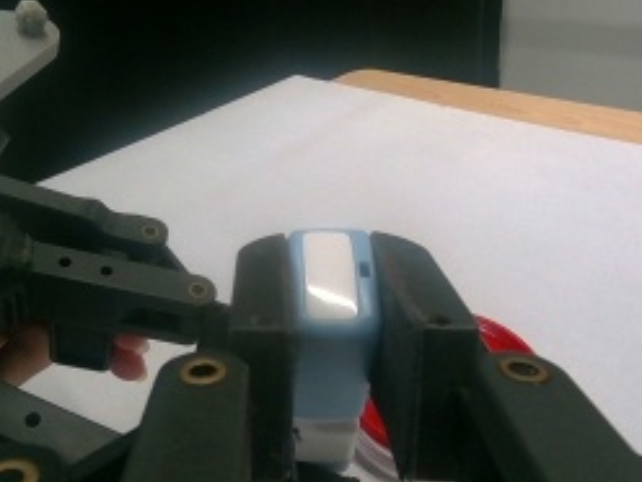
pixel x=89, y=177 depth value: 47 cm
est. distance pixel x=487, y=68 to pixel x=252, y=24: 101 cm
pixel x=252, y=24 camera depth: 86 cm
